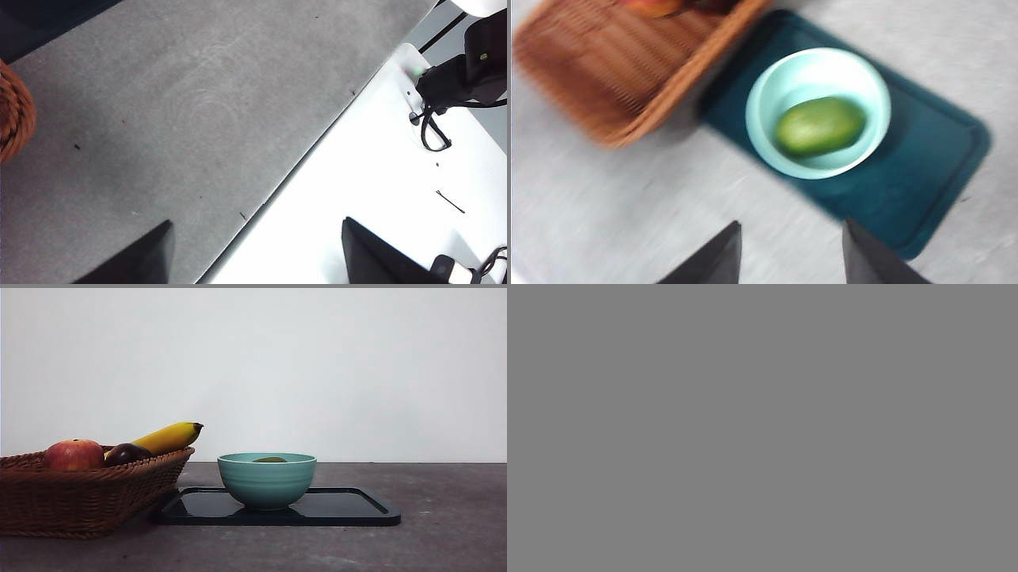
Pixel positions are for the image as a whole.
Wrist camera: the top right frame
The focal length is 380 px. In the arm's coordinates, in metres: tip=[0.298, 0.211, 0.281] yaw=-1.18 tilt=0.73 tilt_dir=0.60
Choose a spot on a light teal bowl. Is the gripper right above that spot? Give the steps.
Light teal bowl: pixel (768, 129)
Going straight down, the gripper lands at: (837, 260)
Error right in the image ≈ -0.059 m
Error up in the image ≈ 0.115 m
Image right, in the arm's axes = (cos(yaw), sin(yaw)) = (cos(-1.18), sin(-1.18)) = (0.381, -0.925)
Image up, in the arm's axes = (-sin(yaw), cos(yaw)) = (0.925, 0.381)
Move = error right × image right + error up × image up = -0.059 × (0.381, -0.925) + 0.115 × (0.925, 0.381) = (0.084, 0.098) m
Target = tip + move = (0.298, 0.211) + (0.084, 0.098) = (0.382, 0.309) m
Length of the move = √(0.084² + 0.098²) = 0.129 m
Lined up (within 0.02 m)? 0.129 ≥ 0.02, so no
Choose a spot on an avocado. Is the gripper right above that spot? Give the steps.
Avocado: pixel (818, 126)
Going straight down, the gripper lands at: (837, 260)
Error right in the image ≈ -0.009 m
Error up in the image ≈ 0.110 m
Image right, in the arm's axes = (cos(yaw), sin(yaw)) = (cos(-1.18), sin(-1.18)) = (0.381, -0.925)
Image up, in the arm's axes = (-sin(yaw), cos(yaw)) = (0.925, 0.381)
Move = error right × image right + error up × image up = -0.009 × (0.381, -0.925) + 0.110 × (0.925, 0.381) = (0.098, 0.050) m
Target = tip + move = (0.298, 0.211) + (0.098, 0.050) = (0.396, 0.261) m
Length of the move = √(0.098² + 0.050²) = 0.110 m
Lined up (within 0.02 m)? 0.110 ≥ 0.02, so no
